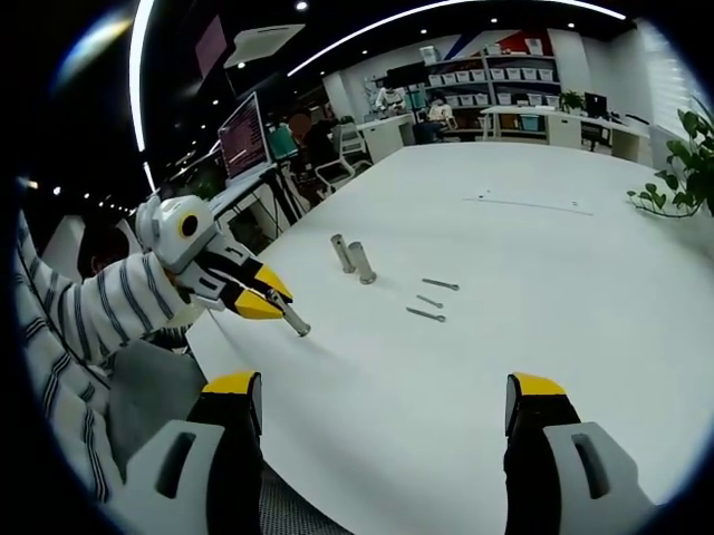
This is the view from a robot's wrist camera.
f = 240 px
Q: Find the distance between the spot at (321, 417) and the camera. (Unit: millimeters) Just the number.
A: 214
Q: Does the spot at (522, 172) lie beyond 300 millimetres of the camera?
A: yep
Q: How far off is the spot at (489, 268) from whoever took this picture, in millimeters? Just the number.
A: 303
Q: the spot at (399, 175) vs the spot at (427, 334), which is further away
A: spot at (399, 175)
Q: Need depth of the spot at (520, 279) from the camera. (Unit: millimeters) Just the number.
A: 269
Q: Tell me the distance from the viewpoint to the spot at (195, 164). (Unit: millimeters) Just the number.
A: 3522
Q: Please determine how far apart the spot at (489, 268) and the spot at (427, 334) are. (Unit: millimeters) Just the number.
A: 134
